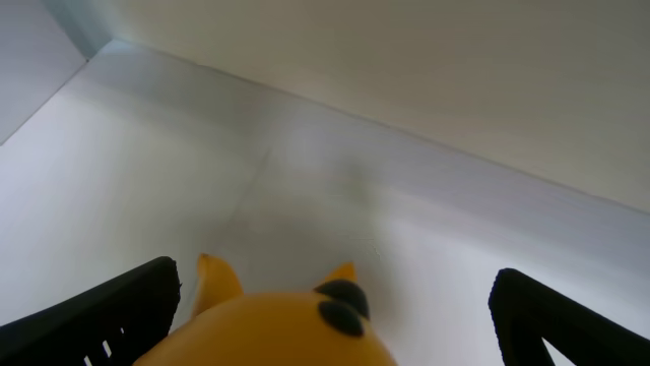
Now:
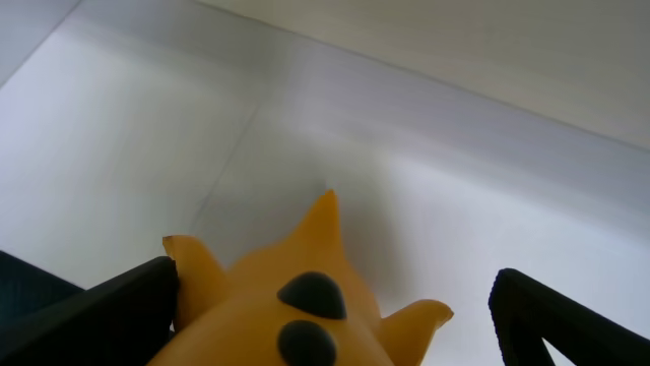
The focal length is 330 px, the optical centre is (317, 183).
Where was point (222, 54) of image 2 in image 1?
[222, 114]
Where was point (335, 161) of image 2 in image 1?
[334, 222]
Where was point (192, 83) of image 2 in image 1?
[191, 143]
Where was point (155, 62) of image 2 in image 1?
[155, 122]
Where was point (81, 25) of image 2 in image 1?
[84, 86]
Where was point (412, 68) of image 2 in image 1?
[407, 128]
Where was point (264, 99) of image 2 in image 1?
[262, 159]
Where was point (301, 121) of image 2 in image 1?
[299, 181]
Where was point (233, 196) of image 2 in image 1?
[230, 260]
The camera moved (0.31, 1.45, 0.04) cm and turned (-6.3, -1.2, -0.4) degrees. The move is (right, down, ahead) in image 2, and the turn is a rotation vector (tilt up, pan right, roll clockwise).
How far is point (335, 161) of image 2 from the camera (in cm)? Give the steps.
In image 1: (334, 222)
Lens distortion: small
Corrected for the turn = (334, 222) rotated by (6.3, 1.2, 0.4) degrees = (341, 186)
Shift in y = 186 - 161 = 25 px
Pixels from centre = 186 - 183 = 3 px
Depth = (focal length × move down - pixels from centre × move ahead) / shift = (330 × 1.45 - 3 × 0.04) / 25 = (478.5 - 0.12) / 25 = 478.38 / 25 = 19.1 cm
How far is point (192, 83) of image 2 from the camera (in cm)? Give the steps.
In image 1: (191, 143)
Lens distortion: small
Corrected for the turn = (191, 143) rotated by (6.3, 1.2, 0.4) degrees = (197, 105)
Shift in y = 105 - 83 = 22 px
Pixels from centre = 105 - 183 = -78 px
Depth = (focal length × move down - pixels from centre × move ahead) / shift = (330 × 1.45 - (-78) × 0.04) / 22 = (478.5 - (-3.12)) / 22 = 481.62 / 22 = 21.9 cm
